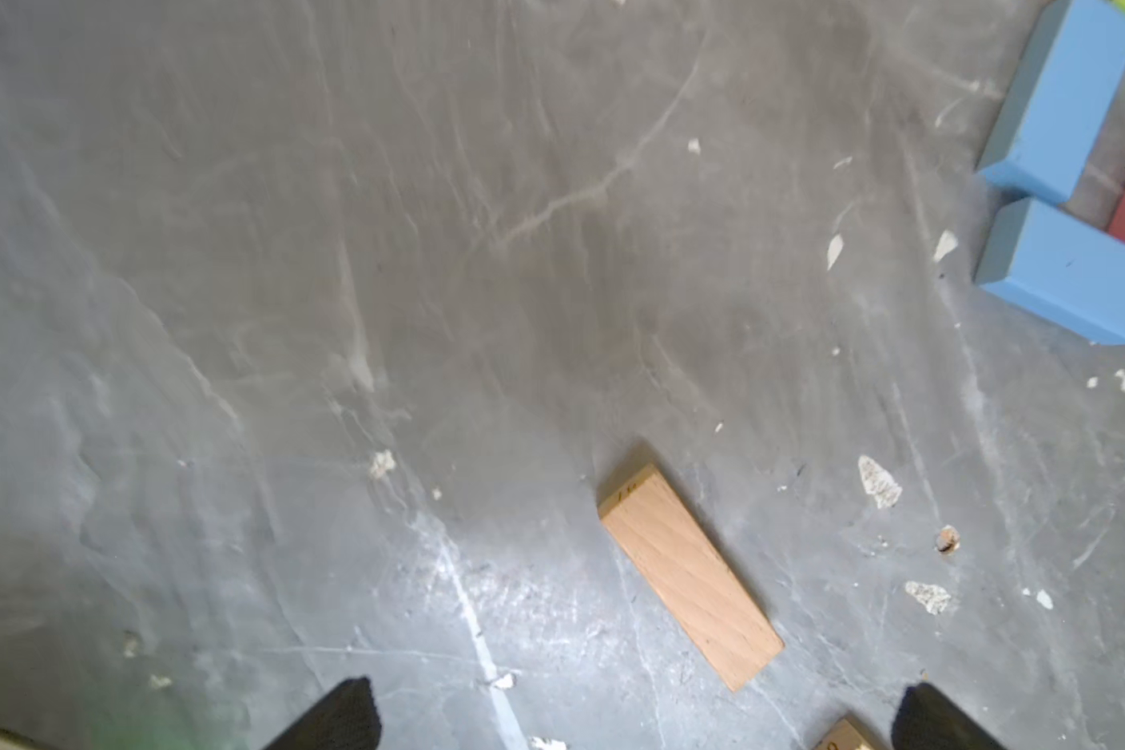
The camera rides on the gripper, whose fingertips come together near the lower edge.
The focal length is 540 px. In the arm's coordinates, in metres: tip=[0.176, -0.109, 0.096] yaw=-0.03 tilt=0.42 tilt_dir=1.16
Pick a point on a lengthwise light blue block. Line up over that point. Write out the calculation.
Lengthwise light blue block: at (1082, 42)
Going straight down, the gripper lands at: (582, 541)
Offset right in the image ≈ 0.172 m
Offset up in the image ≈ 0.159 m
Image right, in the arm's axes = (cos(yaw), sin(yaw)) = (cos(-0.03), sin(-0.03)) = (1.000, -0.030)
Image up, in the arm's axes = (-sin(yaw), cos(yaw)) = (0.030, 1.000)
Move = offset right · image right + offset up · image up = 0.172 · (1.000, -0.030) + 0.159 · (0.030, 1.000) = (0.177, 0.154) m
Goal = tip + move = (0.176, -0.109) + (0.177, 0.154) = (0.353, 0.045) m
Distance to move = √(0.177² + 0.154²) = 0.235 m
Lined up to begin with (within 0.02 m)? 0.235 ≥ 0.02, so no
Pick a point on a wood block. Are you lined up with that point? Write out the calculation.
Wood block: at (645, 515)
Going straight down, the gripper lands at: (582, 541)
Offset right in the image ≈ 0.020 m
Offset up in the image ≈ 0.012 m
Image right, in the arm's axes = (cos(yaw), sin(yaw)) = (cos(-0.03), sin(-0.03)) = (1.000, -0.030)
Image up, in the arm's axes = (-sin(yaw), cos(yaw)) = (0.030, 1.000)
Move = offset right · image right + offset up · image up = 0.020 · (1.000, -0.030) + 0.012 · (0.030, 1.000) = (0.020, 0.011) m
Goal = tip + move = (0.176, -0.109) + (0.020, 0.011) = (0.196, -0.098) m
Distance to move = √(0.020² + 0.011²) = 0.023 m
Lined up (within 0.02 m)? 0.023 ≥ 0.02, so no
